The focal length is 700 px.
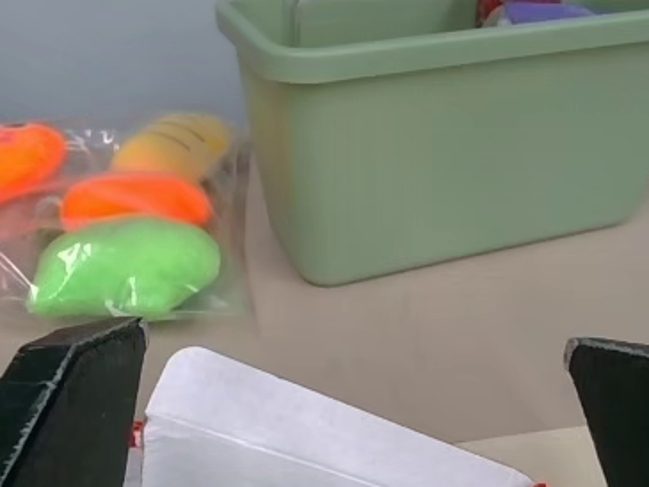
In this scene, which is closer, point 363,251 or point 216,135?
point 363,251

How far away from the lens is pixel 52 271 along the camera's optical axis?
34.3 centimetres

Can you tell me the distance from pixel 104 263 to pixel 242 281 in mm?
80

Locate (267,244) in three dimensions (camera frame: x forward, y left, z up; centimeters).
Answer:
(43.2, 3.4, -0.1)

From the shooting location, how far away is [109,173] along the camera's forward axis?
17.68 inches

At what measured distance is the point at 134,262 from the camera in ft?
1.189

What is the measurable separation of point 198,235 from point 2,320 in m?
0.113

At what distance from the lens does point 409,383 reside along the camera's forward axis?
0.330 meters

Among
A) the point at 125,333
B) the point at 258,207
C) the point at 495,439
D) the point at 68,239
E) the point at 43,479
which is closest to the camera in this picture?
the point at 43,479

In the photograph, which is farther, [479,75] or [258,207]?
[258,207]

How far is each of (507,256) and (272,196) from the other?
5.73 inches

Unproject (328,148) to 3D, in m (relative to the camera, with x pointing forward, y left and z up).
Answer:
(0.348, -0.002, 0.045)

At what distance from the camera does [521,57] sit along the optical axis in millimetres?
365

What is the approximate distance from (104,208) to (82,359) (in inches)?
13.76

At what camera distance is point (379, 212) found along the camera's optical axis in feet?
1.243

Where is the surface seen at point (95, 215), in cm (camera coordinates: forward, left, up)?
(40.0, 12.9, 1.5)

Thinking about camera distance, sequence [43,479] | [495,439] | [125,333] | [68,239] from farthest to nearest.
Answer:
[68,239]
[495,439]
[125,333]
[43,479]

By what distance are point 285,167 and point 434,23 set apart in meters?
0.158

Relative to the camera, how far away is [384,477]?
0.792 feet

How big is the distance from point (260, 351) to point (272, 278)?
6.2 cm

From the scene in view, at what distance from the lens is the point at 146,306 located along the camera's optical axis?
361mm

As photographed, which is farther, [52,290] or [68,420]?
[52,290]

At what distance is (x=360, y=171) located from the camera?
361 millimetres
